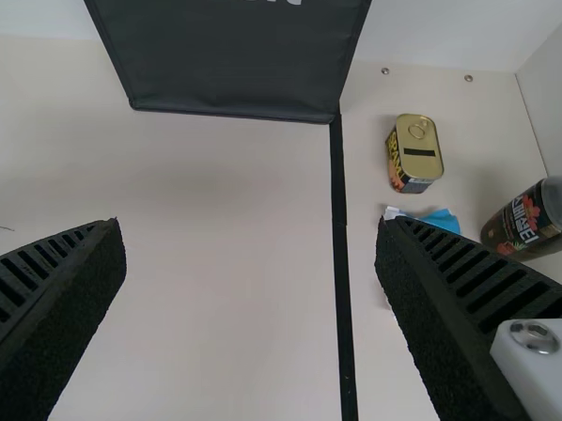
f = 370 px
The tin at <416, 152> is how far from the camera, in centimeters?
47.6
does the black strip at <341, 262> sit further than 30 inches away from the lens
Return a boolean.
false
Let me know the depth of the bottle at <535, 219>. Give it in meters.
0.390
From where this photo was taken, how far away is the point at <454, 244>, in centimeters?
9.6
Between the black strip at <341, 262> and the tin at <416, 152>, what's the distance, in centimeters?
17.3
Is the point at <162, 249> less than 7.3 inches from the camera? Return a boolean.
false
